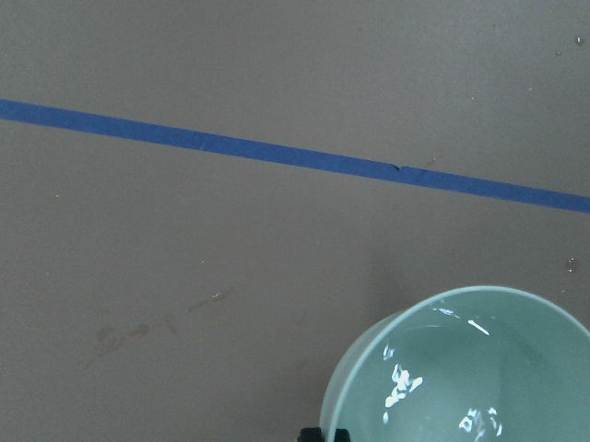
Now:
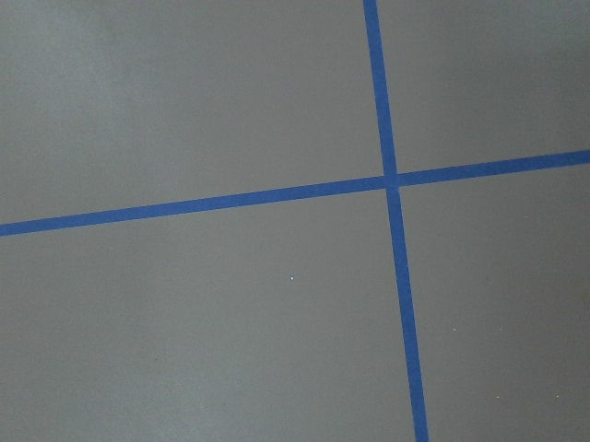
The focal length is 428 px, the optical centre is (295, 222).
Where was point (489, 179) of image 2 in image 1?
[26, 128]
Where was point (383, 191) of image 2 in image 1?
out of view
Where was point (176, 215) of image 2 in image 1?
out of view
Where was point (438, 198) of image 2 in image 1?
out of view
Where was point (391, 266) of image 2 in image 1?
out of view
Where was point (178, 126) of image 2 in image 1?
out of view
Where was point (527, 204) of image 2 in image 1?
[69, 179]
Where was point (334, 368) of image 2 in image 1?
out of view
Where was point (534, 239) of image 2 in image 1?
[62, 232]
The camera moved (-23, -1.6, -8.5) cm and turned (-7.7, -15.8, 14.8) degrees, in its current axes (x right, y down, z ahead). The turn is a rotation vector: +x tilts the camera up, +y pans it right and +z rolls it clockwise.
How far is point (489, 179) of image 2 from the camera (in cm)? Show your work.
Match in image 1: (26, 128)
Lens distortion: small
Without the rotation = (26, 128) rotated by (7.7, 15.8, -14.8) degrees = (144, 134)
Shift in x = 144 - 489 = -345 px
Pixels from centre = 144 - 295 = -151 px
Depth = (focal length · move right - pixels from centre · move ahead) / shift = (428 · (-23) - (-151) · (-8.5)) / (-345) = (-9844 - 1283.5) / (-345) = -11127.5 / (-345) = 32.3 cm
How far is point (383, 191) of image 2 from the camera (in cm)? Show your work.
Match in image 1: out of view, so can't triangulate
Depth by eye ≈ 32.9 cm
